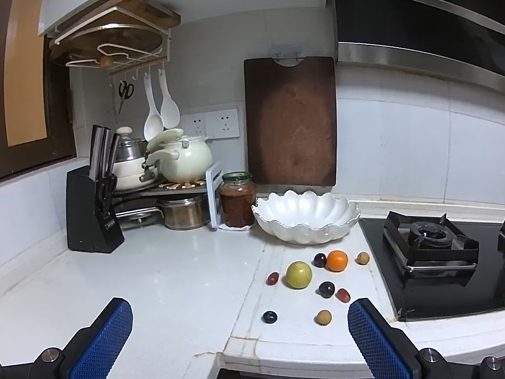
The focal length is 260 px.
With y measured upward from the image's bottom edge, which of the dark blueberry at pixel [326, 288] or the knife block at pixel [92, 226] comes first when sorting by y ascending? the dark blueberry
In a horizontally flipped copy of this photo, which side would the dark blueberry at pixel [326, 288] be on compared with the jar at pixel [237, 192], right or left? left
